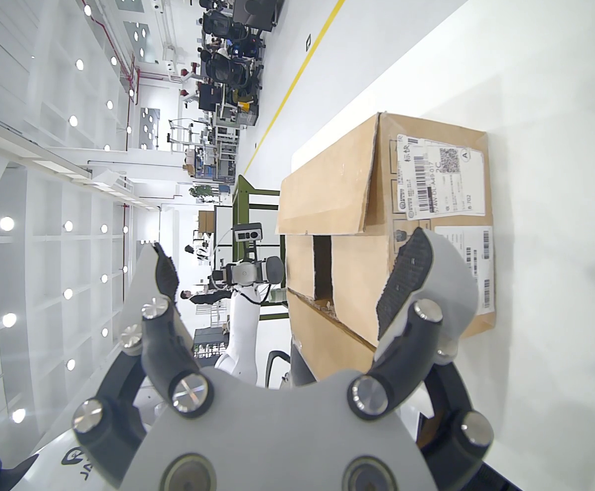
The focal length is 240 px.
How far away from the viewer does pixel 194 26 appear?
443.8 cm

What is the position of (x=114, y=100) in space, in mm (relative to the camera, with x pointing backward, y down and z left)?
(-5135, -3524, 4471)

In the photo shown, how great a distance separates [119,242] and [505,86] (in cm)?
795.2

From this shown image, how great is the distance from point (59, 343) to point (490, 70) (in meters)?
6.621

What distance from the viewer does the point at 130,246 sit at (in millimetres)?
6391

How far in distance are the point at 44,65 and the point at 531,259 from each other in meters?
5.908

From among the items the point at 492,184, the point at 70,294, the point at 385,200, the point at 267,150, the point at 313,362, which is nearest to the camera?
the point at 385,200

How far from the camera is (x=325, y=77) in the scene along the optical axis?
194.8 centimetres

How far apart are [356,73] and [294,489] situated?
198.6cm

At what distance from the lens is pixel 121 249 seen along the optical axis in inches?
248.46

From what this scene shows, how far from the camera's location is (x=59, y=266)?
431.9 centimetres

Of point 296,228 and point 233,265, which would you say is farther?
point 233,265

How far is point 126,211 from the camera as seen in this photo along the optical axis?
6371 mm

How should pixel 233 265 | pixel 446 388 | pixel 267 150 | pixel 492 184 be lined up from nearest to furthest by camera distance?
pixel 446 388, pixel 492 184, pixel 233 265, pixel 267 150

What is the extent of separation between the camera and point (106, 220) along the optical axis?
5.794 meters

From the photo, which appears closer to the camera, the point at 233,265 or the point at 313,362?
the point at 313,362

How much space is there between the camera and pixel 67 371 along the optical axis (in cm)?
438.1

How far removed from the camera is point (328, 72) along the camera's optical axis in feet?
6.292

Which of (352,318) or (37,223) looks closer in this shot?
(352,318)

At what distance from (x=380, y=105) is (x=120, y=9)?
7429 millimetres

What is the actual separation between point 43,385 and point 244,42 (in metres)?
7.050

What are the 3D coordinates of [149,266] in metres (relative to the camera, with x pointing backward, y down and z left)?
(-0.093, 0.009, 0.061)

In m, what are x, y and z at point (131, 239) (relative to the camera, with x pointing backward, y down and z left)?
(-6.373, -0.155, 4.715)
